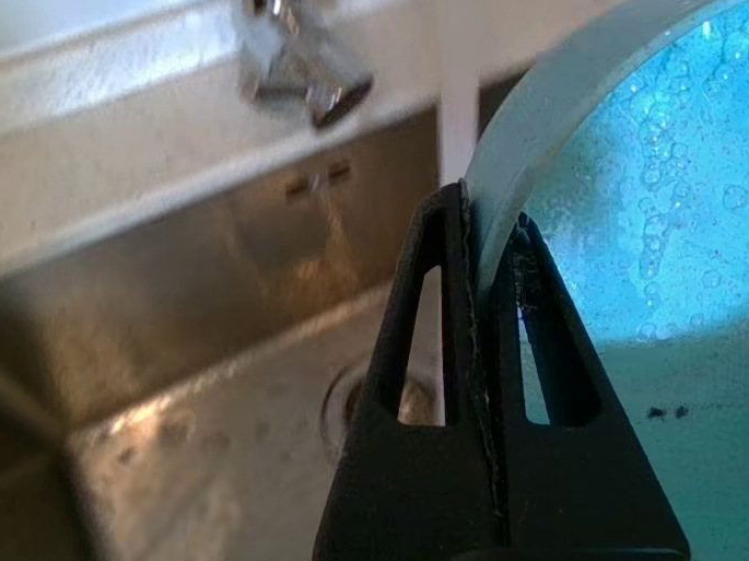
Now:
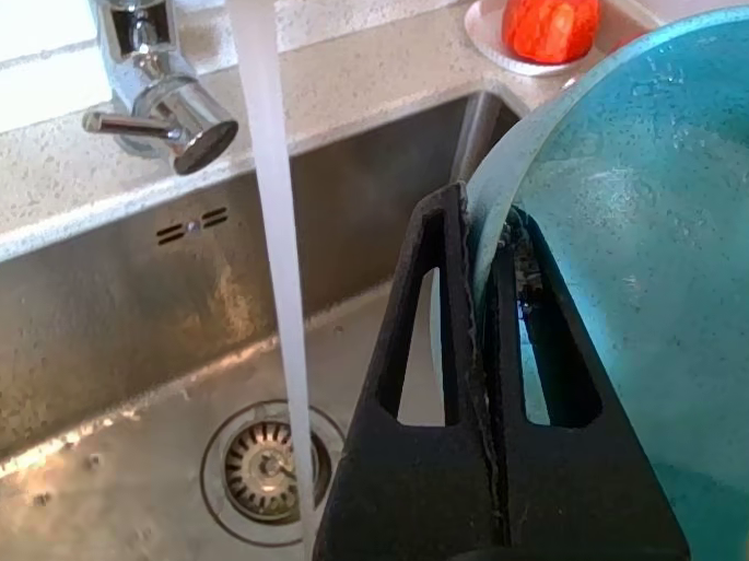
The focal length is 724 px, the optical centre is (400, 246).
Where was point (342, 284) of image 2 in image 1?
hidden
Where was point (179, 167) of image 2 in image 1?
[315, 123]
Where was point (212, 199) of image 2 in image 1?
[337, 156]
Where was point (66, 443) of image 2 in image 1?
[192, 391]
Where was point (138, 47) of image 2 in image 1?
[271, 3]
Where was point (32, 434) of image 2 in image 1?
[162, 382]
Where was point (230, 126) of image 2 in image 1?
[365, 81]
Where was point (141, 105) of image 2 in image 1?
[279, 64]
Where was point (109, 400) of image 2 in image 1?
[233, 350]
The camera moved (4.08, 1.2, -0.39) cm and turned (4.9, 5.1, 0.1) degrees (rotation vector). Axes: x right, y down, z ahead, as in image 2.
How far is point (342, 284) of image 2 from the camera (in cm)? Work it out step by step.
Match in image 1: hidden, so can't triangulate
Depth by eye ≈ 64.8 cm
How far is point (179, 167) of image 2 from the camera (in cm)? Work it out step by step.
Match in image 1: (315, 123)
Lens distortion: small
Corrected for the turn = (315, 123) rotated by (-4.9, -5.1, -0.1) degrees = (250, 185)
Shift in x = 250 − 179 = 71 px
Pixels from centre = 250 − 400 = -150 px
Depth = (focal length × move right − pixels from centre × move ahead) ÷ shift = (724 × 4.08 − (-150) × (-0.39)) ÷ 71 = (2953.92 − 58.5) ÷ 71 = 2895.42 ÷ 71 = 40.8 cm
